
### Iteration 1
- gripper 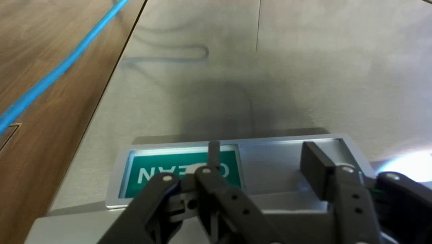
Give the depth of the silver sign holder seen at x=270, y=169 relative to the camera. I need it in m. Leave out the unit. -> 0.174
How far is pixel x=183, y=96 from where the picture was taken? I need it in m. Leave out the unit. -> 0.251
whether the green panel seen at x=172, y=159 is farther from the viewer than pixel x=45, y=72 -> Nope.

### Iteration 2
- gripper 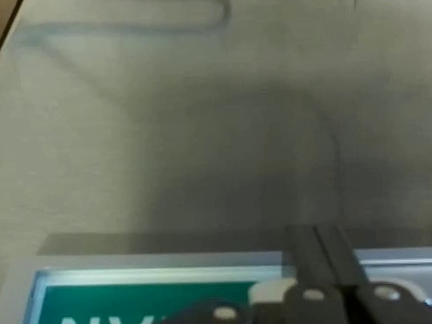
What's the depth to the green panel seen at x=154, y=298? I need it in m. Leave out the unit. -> 0.177

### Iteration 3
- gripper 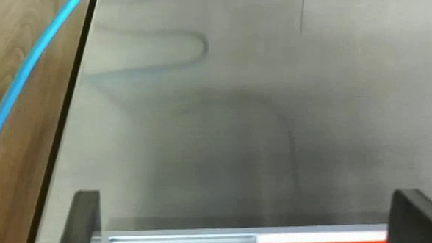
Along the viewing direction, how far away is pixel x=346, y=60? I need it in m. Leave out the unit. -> 0.468
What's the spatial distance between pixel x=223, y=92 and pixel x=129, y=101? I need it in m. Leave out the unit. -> 0.074
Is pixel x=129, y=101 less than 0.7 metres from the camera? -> Yep.
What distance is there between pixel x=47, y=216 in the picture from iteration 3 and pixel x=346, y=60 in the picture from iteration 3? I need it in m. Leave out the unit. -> 0.279
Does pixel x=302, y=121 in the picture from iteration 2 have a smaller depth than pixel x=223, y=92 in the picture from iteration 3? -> Yep.
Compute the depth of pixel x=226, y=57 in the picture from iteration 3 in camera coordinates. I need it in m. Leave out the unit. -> 0.474
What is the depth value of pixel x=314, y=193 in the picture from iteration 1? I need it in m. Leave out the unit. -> 0.152
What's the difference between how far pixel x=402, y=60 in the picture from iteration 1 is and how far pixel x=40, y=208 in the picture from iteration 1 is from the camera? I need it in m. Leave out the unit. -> 0.140
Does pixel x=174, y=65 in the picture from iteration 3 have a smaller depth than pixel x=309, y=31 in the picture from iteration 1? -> Nope.
